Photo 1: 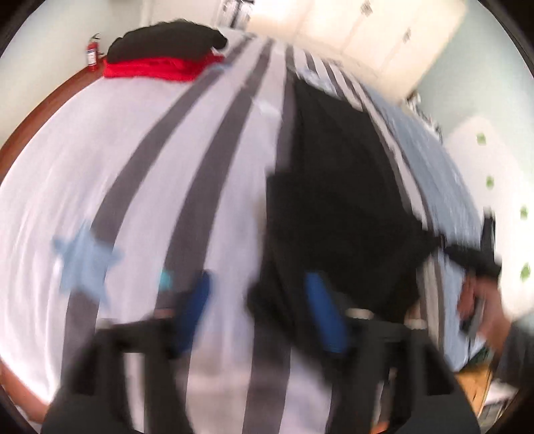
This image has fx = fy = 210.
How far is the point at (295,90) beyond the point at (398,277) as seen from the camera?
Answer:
0.214 m
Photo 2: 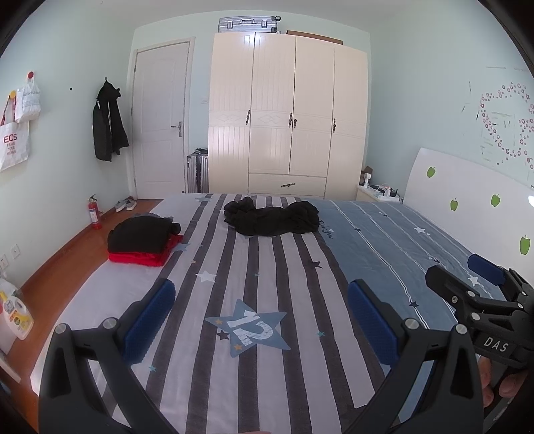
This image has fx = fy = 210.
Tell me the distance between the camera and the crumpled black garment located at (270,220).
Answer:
0.997 m
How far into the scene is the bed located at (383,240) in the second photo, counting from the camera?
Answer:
0.922 m
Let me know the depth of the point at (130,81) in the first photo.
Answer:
0.325 m
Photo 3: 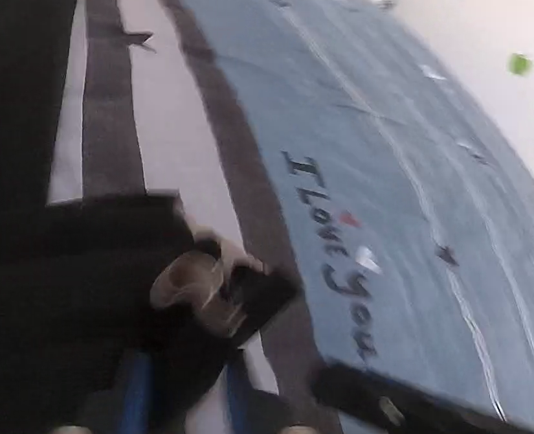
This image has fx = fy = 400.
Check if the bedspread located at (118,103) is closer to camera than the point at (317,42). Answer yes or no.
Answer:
Yes
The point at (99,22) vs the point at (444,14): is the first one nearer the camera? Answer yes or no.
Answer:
Yes
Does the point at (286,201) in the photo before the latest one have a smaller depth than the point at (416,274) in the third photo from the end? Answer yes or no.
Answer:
No
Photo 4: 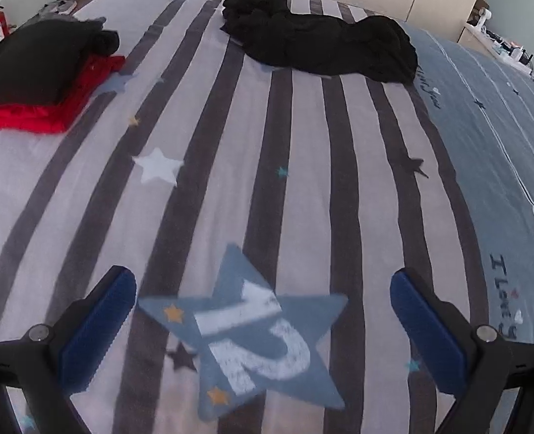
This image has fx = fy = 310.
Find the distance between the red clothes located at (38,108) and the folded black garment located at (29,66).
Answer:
0.077 m
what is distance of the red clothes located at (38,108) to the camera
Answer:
0.352 m
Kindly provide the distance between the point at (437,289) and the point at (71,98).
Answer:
0.604 m
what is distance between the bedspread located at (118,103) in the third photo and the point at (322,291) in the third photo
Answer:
0.214 m
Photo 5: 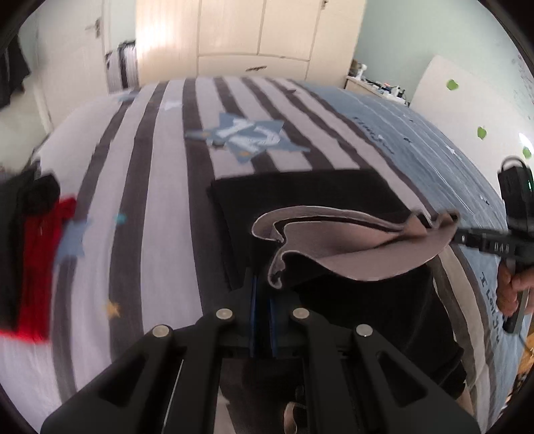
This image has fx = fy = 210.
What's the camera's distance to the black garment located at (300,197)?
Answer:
0.240 m
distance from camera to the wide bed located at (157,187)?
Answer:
0.262 m
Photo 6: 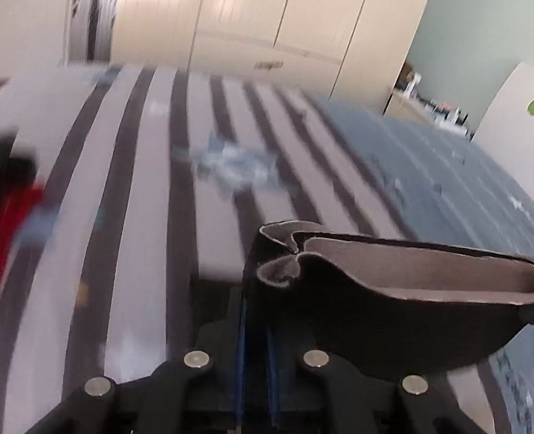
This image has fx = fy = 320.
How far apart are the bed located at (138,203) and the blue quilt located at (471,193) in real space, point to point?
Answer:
0.908 m
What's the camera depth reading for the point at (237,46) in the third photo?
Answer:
0.469 m
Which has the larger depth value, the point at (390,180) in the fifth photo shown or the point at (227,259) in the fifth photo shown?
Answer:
The point at (390,180) in the fifth photo shown
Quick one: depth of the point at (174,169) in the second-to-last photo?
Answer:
0.287 m
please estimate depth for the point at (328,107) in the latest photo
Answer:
0.971 m
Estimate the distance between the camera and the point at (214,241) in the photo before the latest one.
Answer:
0.221 m
